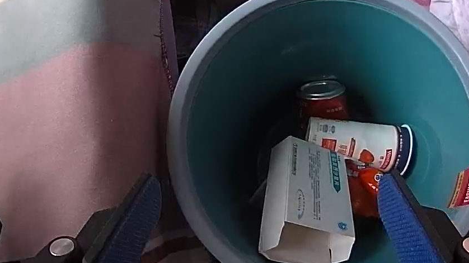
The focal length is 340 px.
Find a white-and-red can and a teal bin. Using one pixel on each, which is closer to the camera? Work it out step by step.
White-and-red can: pixel (359, 145), depth ≈ 34.1 cm
Teal bin: pixel (214, 86), depth ≈ 27.6 cm
Compare the depths: 27.6 < 34.1
Closer: teal bin
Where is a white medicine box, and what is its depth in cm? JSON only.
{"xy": [309, 204], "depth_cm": 26.3}
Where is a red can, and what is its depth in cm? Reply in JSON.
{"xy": [323, 97], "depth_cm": 37.3}
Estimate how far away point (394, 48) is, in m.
0.29
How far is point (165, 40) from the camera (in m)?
0.29
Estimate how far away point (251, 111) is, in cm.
35.8
